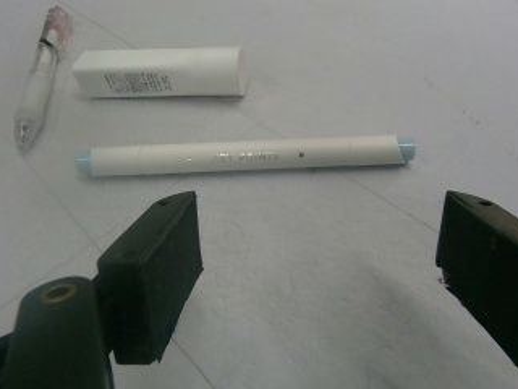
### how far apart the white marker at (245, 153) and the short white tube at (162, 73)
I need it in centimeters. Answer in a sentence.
distance from the white marker at (245, 153) to the short white tube at (162, 73) is roughly 6.8 centimeters

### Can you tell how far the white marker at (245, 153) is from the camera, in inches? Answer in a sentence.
The white marker at (245, 153) is at a depth of 6.0 inches.

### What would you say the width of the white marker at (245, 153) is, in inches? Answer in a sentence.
To fit around the white marker at (245, 153), the fingers should spread 0.5 inches.

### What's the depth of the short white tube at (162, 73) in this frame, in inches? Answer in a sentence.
Looking through the camera, the short white tube at (162, 73) is about 7.0 inches away.

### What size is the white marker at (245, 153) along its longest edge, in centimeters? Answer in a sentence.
From one end to the other, the white marker at (245, 153) is roughly 14.6 centimeters.

